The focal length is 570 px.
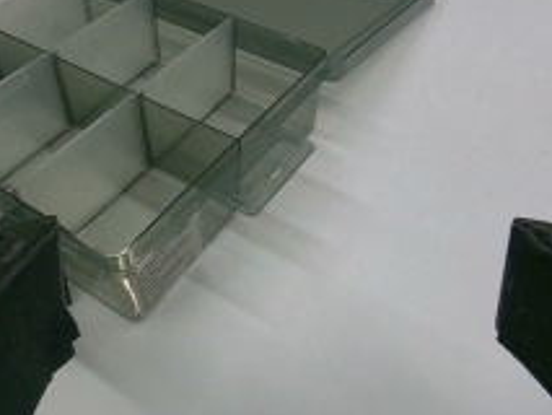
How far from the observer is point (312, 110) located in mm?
246

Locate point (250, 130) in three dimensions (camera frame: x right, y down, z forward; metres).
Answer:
(-0.009, -0.027, 0.200)

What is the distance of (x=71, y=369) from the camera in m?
0.182

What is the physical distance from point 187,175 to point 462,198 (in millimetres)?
114

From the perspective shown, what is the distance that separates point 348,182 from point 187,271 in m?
0.079

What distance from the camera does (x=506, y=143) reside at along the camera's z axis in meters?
0.262

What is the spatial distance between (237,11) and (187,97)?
10.6cm

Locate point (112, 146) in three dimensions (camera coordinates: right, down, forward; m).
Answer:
(-0.063, -0.023, 0.213)

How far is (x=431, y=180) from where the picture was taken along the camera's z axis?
24.6cm

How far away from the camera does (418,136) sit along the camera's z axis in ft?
0.866

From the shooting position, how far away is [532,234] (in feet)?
0.293

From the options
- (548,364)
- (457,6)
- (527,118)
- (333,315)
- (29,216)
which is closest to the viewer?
(548,364)

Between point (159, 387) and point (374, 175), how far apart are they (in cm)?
12.7

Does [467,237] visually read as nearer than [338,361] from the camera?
No

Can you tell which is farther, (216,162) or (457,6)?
(457,6)

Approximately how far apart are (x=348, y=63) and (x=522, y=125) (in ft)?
0.282

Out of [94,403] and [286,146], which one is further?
[286,146]

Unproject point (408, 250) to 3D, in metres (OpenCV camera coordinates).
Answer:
(0.050, 0.016, 0.221)

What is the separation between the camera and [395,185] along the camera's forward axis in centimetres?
24.3

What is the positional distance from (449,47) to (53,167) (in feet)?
0.724

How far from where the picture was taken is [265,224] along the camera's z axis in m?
0.226

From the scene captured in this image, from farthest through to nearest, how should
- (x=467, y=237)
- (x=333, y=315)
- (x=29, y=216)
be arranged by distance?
(x=467, y=237), (x=333, y=315), (x=29, y=216)

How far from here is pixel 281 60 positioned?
0.248 meters
